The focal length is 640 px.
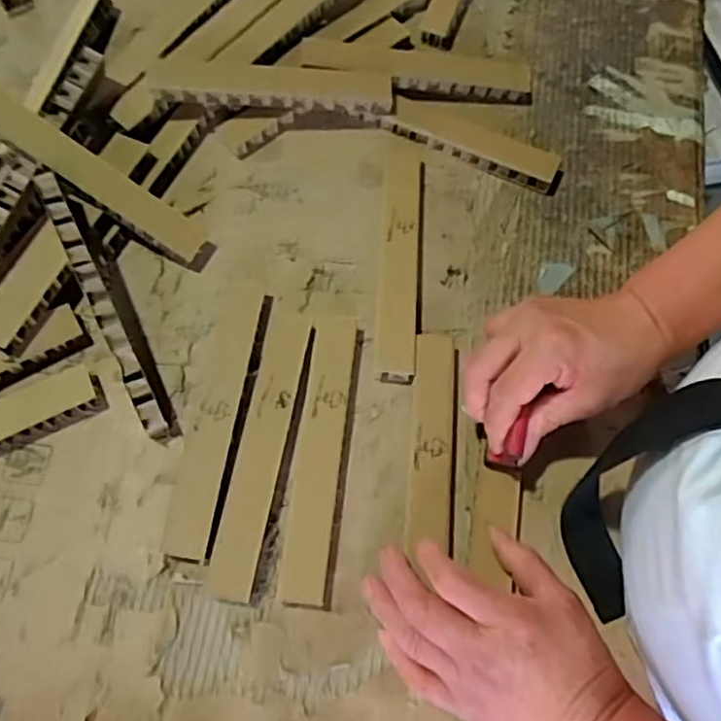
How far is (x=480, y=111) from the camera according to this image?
22.01 inches

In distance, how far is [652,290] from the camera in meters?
0.399

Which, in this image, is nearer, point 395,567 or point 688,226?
point 395,567

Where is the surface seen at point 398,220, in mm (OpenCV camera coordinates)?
(30, -111, 506)

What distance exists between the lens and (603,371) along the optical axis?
0.389 m

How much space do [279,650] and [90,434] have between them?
0.199m

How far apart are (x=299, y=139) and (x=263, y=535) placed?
327 millimetres

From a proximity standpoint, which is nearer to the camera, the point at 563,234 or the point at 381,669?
the point at 381,669

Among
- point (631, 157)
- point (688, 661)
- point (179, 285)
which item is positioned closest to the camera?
point (688, 661)

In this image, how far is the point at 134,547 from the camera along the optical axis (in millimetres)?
430

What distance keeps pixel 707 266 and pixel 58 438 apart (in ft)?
1.440

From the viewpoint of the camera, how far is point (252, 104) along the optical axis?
526 mm

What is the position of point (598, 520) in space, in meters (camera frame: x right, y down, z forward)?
(0.152, 0.103, 0.415)

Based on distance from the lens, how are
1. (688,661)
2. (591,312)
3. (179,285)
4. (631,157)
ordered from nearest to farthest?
(688,661)
(591,312)
(179,285)
(631,157)

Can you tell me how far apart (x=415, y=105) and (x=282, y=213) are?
15.1 centimetres

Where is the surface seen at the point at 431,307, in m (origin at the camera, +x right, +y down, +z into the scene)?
(0.055, -0.041, 0.498)

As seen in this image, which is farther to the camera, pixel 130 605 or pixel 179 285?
pixel 179 285

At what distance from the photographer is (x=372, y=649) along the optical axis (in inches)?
16.21

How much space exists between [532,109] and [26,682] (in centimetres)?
57.8

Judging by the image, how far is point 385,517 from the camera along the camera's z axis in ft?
1.442

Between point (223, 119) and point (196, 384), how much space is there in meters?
0.237

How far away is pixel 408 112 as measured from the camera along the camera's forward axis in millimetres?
545

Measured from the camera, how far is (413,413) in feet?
1.490
